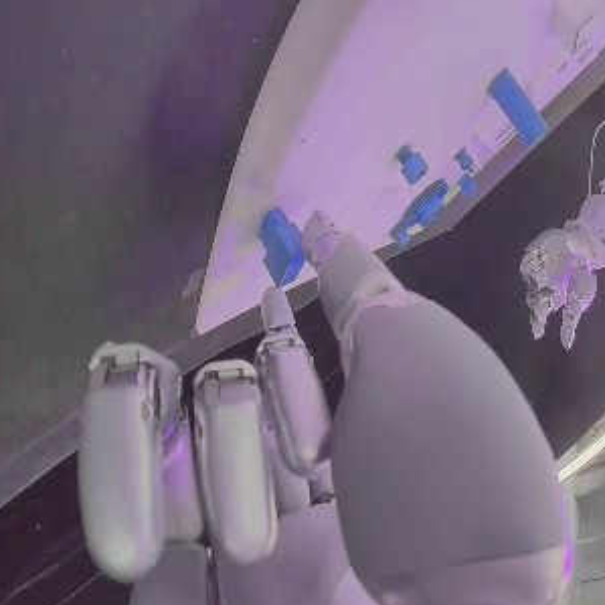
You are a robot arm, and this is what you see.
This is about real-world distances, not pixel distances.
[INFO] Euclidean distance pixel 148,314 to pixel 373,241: 232 millimeters
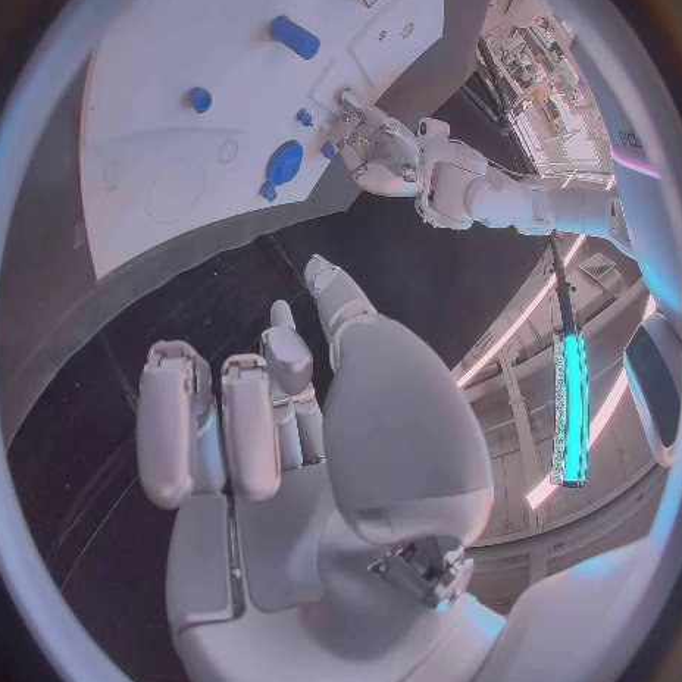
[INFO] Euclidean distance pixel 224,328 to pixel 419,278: 971 millimeters
